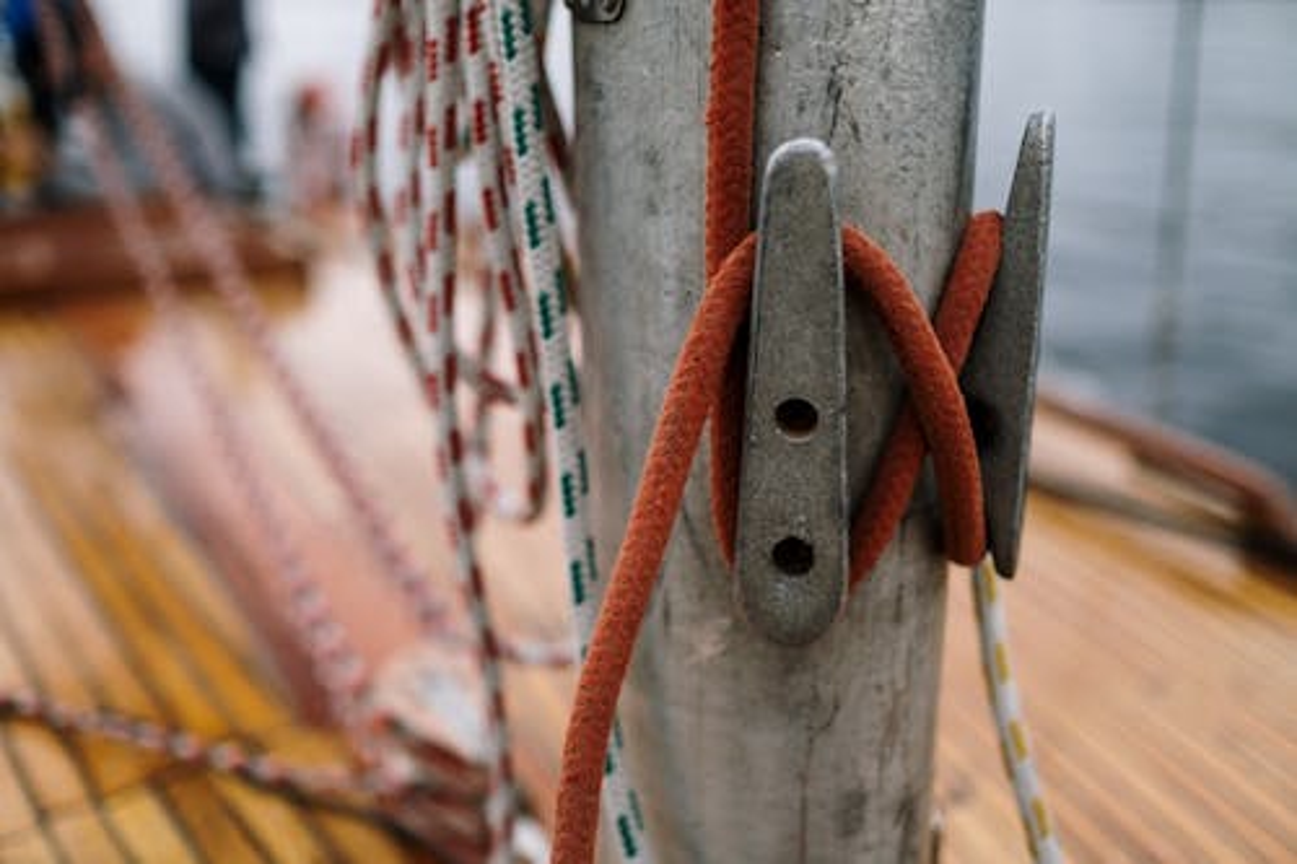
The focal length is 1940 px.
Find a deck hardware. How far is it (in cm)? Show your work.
Location: (795, 408)
Endpoints: (789, 642), (800, 138)
Size in pixels = sqrt((800 - 789)^2 + (642 - 138)^2) = 504 px
Actual size ≈ 15.5 cm
Distance = focal length * actual size / size in pixels = 1940 * 15.5 / 504 = 59.7 cm
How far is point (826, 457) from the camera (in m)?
0.60
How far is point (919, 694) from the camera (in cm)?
68.4
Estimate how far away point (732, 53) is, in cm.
58.5
